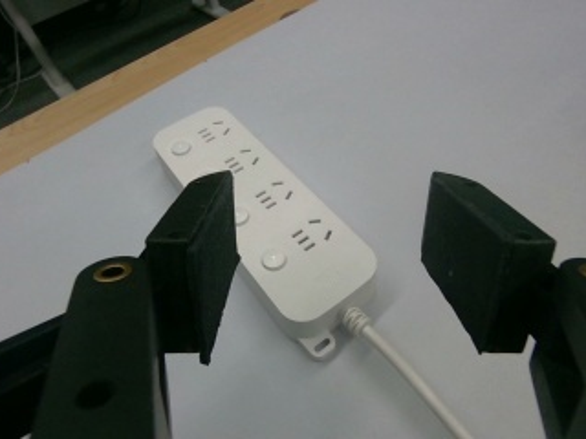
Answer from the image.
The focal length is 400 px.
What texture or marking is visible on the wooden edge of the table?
Light wood grain

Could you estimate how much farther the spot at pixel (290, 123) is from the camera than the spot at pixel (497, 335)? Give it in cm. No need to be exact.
28 cm.

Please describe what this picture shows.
A white power strip with several outlets, buttons and a cable lies on a pale table with a wooden edge, between the two dark jaws of a gripper.

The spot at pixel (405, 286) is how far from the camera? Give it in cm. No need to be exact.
26 cm.

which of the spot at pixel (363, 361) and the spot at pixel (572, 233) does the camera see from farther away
The spot at pixel (572, 233).

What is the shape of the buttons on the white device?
The buttons are round.

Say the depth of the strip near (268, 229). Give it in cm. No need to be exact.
26 cm.

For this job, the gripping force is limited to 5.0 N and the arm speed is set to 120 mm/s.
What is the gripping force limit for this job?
The gripping force is limited to 5.0 N.

